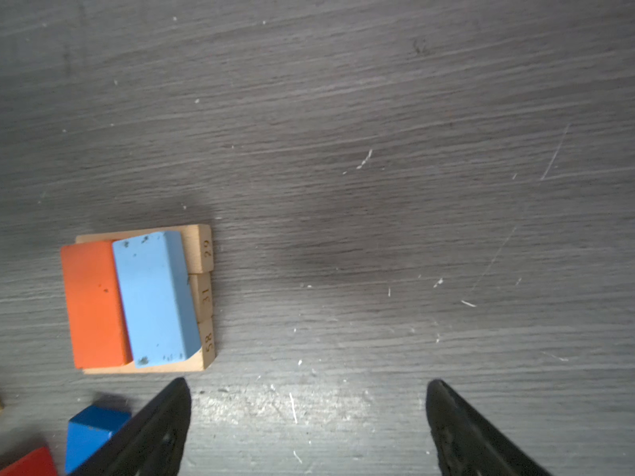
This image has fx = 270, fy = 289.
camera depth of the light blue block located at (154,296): 0.130m
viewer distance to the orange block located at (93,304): 0.135m
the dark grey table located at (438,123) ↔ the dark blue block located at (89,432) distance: 0.254m
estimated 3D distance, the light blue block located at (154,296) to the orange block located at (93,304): 0.035m
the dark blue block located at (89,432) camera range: 0.154m
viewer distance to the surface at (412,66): 0.138m
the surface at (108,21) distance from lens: 0.159m
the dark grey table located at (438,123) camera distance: 0.137m
